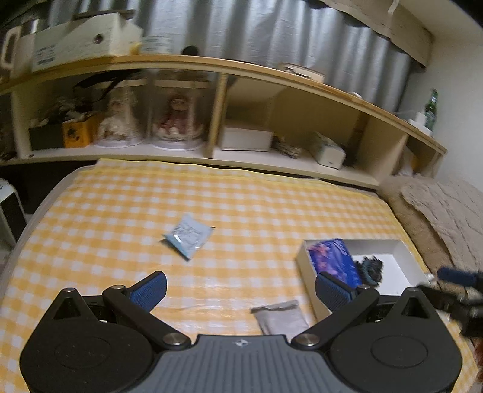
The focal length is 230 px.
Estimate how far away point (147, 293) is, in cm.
11.4
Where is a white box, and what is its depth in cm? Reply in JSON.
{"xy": [398, 252], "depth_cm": 49.7}
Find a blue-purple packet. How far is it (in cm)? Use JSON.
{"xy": [333, 259], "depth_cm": 37.6}
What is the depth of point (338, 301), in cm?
10.3
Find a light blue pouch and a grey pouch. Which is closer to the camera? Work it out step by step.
Light blue pouch: at (187, 236), depth ~ 41.7 cm
Grey pouch: at (280, 317), depth ~ 32.9 cm
Depths: 32.9 < 41.7
Closer: grey pouch
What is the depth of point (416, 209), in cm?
58.6
